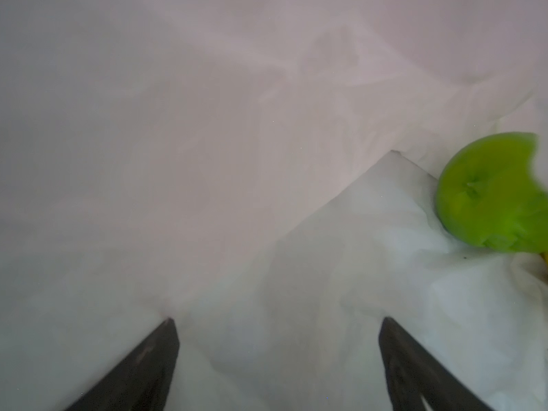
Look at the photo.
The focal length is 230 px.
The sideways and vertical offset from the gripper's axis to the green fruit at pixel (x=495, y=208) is twelve centimetres to the right and three centimetres up.
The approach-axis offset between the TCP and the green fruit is five centimetres.
